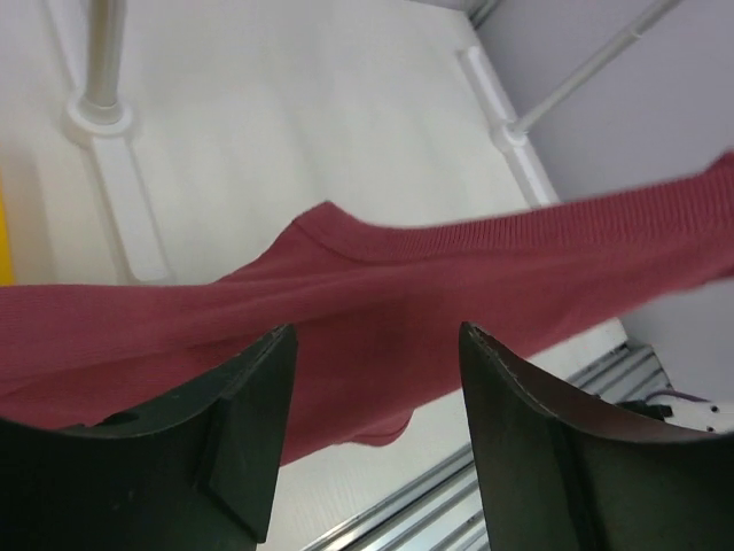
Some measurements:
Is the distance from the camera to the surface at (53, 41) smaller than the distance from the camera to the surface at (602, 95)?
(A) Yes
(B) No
A
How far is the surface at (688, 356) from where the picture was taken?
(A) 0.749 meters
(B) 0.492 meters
A
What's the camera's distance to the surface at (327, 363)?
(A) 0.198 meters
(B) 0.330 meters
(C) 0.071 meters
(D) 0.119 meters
A
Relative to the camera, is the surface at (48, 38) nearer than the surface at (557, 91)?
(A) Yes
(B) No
A
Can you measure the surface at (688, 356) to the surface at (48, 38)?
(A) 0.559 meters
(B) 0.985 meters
B
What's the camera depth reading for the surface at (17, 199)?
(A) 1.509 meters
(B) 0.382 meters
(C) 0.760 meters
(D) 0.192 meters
B
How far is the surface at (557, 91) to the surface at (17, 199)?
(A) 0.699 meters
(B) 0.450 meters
A
